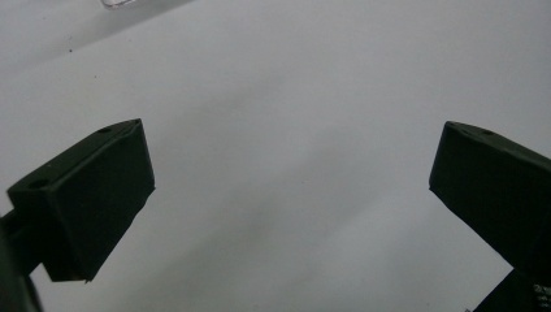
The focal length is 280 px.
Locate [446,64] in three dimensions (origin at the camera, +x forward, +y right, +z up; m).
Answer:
(0.208, 0.127, 0.068)

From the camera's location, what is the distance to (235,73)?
195 mm

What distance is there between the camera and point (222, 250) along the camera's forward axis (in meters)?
0.145

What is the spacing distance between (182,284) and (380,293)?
0.098 metres

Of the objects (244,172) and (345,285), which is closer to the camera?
(345,285)

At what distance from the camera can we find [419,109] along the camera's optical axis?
0.189 m

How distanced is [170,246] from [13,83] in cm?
15.5

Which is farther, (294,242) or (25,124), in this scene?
(25,124)

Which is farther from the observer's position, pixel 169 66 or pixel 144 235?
pixel 169 66

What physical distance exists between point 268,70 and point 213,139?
0.213 ft

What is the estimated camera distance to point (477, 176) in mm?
71

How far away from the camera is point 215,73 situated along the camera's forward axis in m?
0.195

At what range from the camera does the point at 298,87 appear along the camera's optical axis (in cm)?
19.3

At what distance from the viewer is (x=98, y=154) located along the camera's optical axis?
0.217 feet

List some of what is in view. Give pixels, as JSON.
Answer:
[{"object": "clear organizer", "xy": [118, 4]}]

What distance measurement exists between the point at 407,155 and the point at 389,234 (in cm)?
5.2

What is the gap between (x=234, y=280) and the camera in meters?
0.139

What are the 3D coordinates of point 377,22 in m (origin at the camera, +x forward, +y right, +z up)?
(0.224, 0.081, 0.107)
